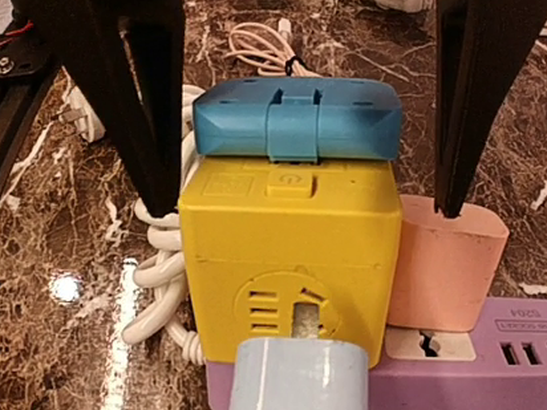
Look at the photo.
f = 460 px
1. Judging by depth only, is pixel (234, 396) nearer to the viewer than pixel (109, 7)? (Y/N)
Y
2. At what distance from the camera does pixel (98, 401) appear?
approximately 7.1 inches
3. does pixel (270, 248) sit further than 8 inches away from the lens
(Y/N)
N
4. Check: pixel (227, 202) nearer than 7 inches to camera? (Y/N)
Y
5. Who is nearer to the camera, pixel (268, 271) or pixel (312, 21)?
pixel (268, 271)
6. Taking depth into account, what's the distance between pixel (312, 21) and pixel (227, 202)?
approximately 10.6 inches
